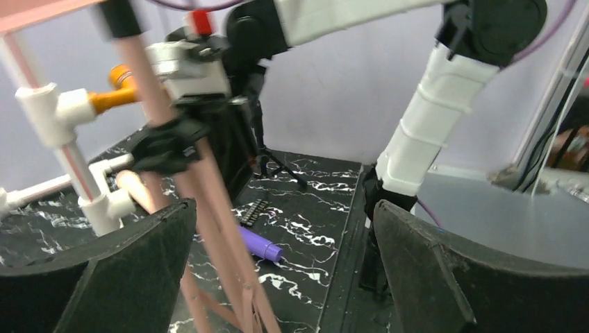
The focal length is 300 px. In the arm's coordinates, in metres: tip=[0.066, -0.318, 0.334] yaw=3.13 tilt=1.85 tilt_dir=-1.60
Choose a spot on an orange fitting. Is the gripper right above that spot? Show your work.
Orange fitting: pixel (118, 97)
Where the gripper would land: below the picture
Offset right in the picture ~ -0.205 m
Offset up in the picture ~ 0.235 m
Picture right, in the arm's axes = (cos(yaw), sin(yaw)) = (cos(3.13), sin(3.13)) = (-1.000, 0.012)
Picture up, in the arm's axes = (-sin(yaw), cos(yaw)) = (-0.012, -1.000)
Move = offset right * picture right + offset up * picture up = -0.205 * (-1.000, 0.012) + 0.235 * (-0.012, -1.000) = (0.202, -0.237) m
Target = tip + move = (0.066, -0.318) + (0.202, -0.237) = (0.268, -0.555) m
Distance to move = sqrt(0.202**2 + (-0.237)**2) = 0.311 m
Lined up (within 0.02 m)? 0.311 >= 0.02, so no
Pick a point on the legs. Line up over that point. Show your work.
Legs: pixel (208, 229)
Where the gripper would land: below the picture
Offset right in the picture ~ -0.073 m
Offset up in the picture ~ 0.075 m
Picture right, in the arm's axes = (cos(yaw), sin(yaw)) = (cos(3.13), sin(3.13)) = (-1.000, 0.012)
Picture up, in the arm's axes = (-sin(yaw), cos(yaw)) = (-0.012, -1.000)
Move = offset right * picture right + offset up * picture up = -0.073 * (-1.000, 0.012) + 0.075 * (-0.012, -1.000) = (0.072, -0.076) m
Target = tip + move = (0.066, -0.318) + (0.072, -0.076) = (0.138, -0.394) m
Distance to move = sqrt(0.072**2 + (-0.076)**2) = 0.105 m
Lined up already (within 0.02 m)? 0.105 >= 0.02, so no
